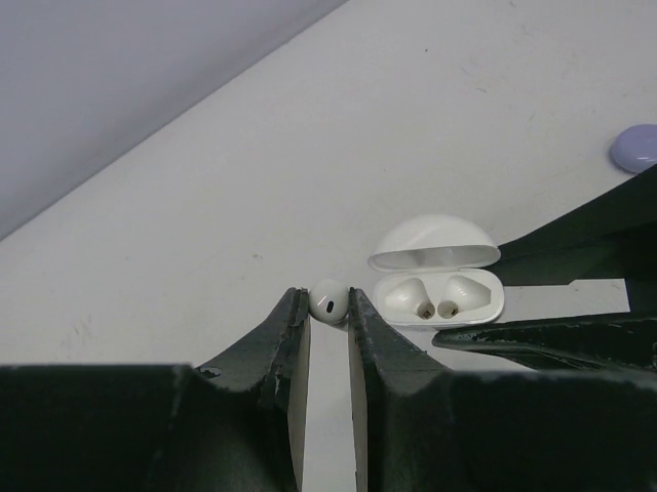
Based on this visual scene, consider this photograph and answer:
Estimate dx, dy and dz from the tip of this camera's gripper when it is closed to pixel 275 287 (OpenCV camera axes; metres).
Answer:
(-0.055, 0.021, 0.268)

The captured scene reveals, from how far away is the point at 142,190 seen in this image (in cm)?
54.0

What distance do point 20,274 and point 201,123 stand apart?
1.041ft

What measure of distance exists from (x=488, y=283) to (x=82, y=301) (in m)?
0.49

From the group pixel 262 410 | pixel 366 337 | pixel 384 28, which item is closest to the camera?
pixel 262 410

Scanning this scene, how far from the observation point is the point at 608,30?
17.75 inches

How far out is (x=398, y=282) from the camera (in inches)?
6.14

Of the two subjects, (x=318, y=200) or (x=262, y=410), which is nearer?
(x=262, y=410)

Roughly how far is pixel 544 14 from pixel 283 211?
0.40 metres

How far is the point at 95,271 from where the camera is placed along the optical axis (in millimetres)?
497

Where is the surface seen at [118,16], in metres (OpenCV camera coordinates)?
(-0.258, -0.287, 0.489)

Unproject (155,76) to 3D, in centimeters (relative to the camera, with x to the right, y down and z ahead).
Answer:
(-24.3, -24.4, 56.0)

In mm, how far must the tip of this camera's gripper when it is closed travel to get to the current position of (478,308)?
54

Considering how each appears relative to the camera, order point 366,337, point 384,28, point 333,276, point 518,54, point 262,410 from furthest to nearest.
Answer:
point 384,28 > point 518,54 > point 333,276 > point 366,337 > point 262,410

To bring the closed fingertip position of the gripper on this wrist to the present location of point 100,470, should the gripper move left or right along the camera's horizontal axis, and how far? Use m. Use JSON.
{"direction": "left", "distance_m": 0.017}

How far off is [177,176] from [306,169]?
0.605 ft

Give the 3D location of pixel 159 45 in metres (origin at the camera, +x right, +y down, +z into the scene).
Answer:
(-0.227, -0.275, 0.535)

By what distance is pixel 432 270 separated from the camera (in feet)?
0.50

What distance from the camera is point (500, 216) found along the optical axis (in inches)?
15.16

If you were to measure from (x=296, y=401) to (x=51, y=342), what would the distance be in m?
0.48

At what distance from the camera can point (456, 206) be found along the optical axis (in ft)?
1.32

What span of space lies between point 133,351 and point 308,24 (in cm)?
52.4

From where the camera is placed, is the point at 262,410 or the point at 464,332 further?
the point at 464,332

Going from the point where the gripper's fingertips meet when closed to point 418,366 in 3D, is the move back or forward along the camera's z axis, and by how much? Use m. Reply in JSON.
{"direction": "back", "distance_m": 0.071}

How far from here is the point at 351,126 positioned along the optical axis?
49.0 centimetres

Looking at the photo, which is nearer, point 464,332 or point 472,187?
point 464,332

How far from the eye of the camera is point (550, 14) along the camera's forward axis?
0.48 meters
